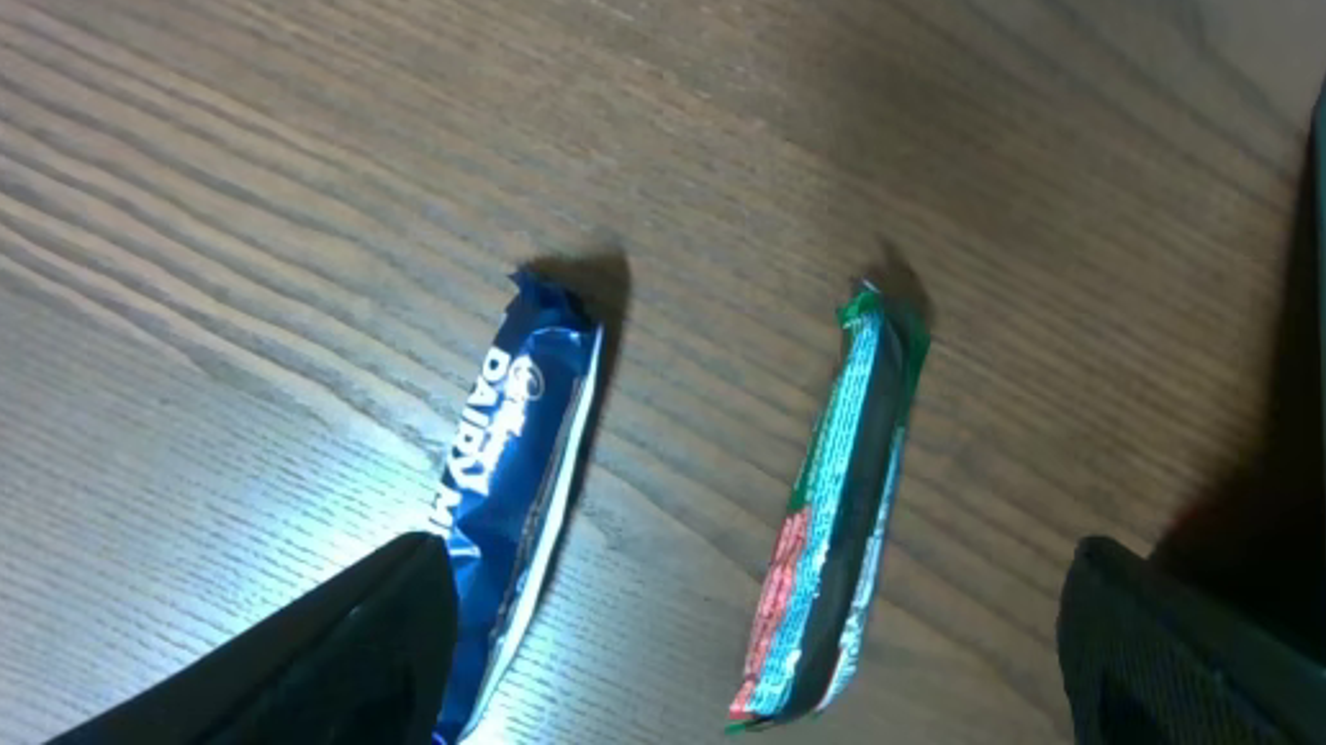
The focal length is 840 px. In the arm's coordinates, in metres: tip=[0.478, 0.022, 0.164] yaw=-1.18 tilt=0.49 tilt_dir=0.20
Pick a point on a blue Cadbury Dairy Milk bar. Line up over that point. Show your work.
Blue Cadbury Dairy Milk bar: pixel (515, 453)
Where the gripper would land: (693, 403)
Offset right in the picture ≈ -0.051 m
Offset up in the picture ≈ -0.011 m
Picture right, in the arm's axes = (cos(yaw), sin(yaw)) = (cos(-1.18), sin(-1.18)) = (0.381, -0.925)
Picture up, in the arm's axes = (-sin(yaw), cos(yaw)) = (0.925, 0.381)
Move = offset right × picture right + offset up × picture up = -0.051 × (0.381, -0.925) + (-0.011) × (0.925, 0.381) = (-0.030, 0.043) m
Goal = tip + move = (0.478, 0.022) + (-0.030, 0.043) = (0.448, 0.065) m
Distance to move = √((-0.030)² + 0.043²) = 0.052 m
Already lined up (within 0.02 m)? 0.052 ≥ 0.02, so no
